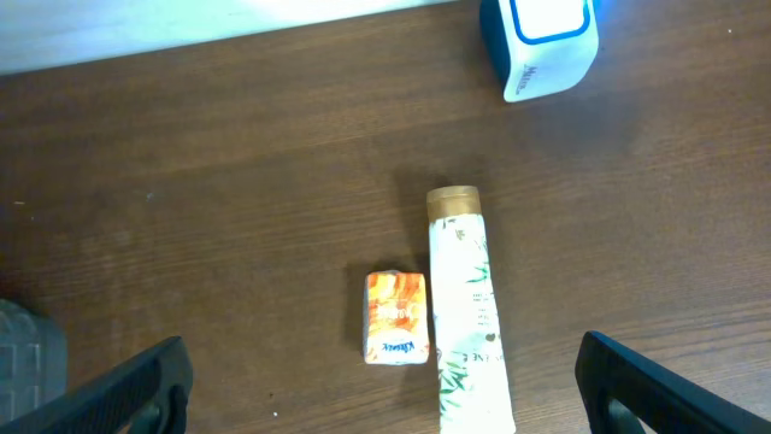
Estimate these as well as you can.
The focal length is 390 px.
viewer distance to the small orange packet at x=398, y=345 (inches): 13.2
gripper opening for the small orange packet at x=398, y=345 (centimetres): 5.3
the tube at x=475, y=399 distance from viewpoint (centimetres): 30.9
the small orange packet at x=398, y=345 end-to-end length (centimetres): 7.9
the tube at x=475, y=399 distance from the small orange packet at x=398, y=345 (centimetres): 7.4
